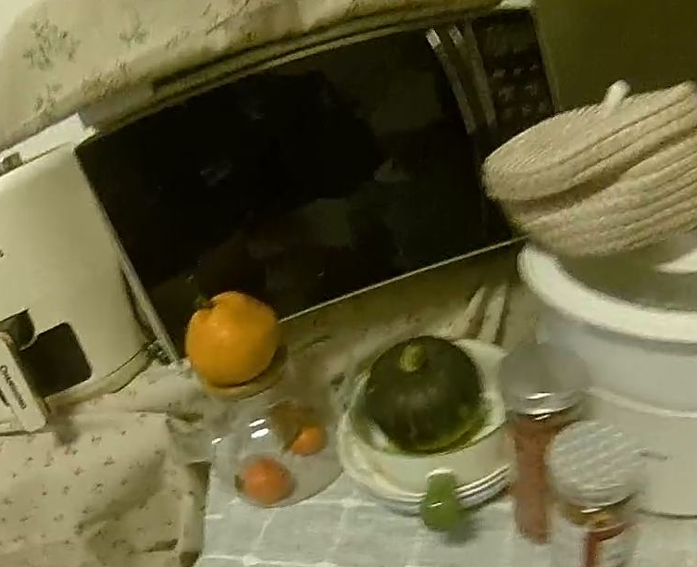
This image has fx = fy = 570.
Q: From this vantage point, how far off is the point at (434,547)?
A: 400 mm.
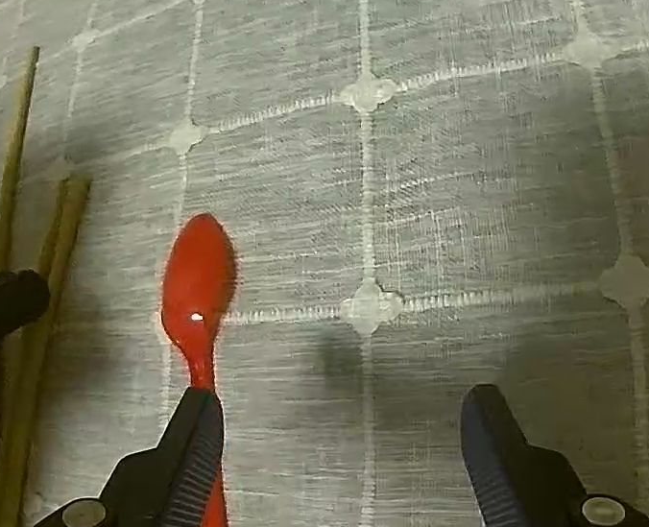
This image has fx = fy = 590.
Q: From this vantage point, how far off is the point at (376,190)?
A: 170 mm.
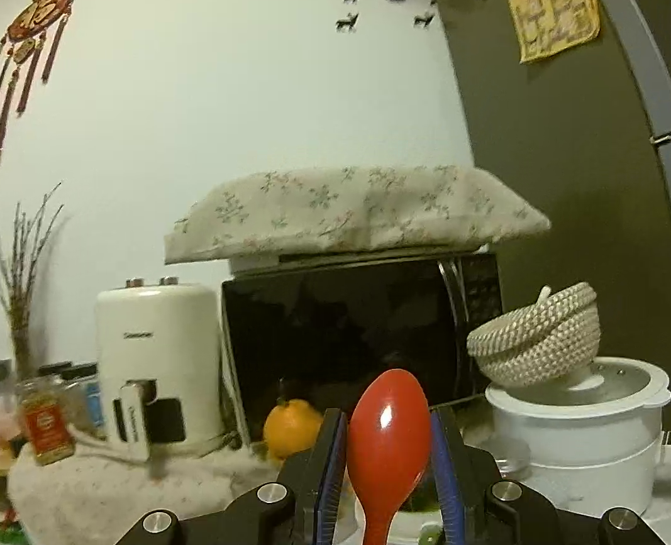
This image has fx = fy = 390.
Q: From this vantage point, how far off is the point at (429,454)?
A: 107 mm.
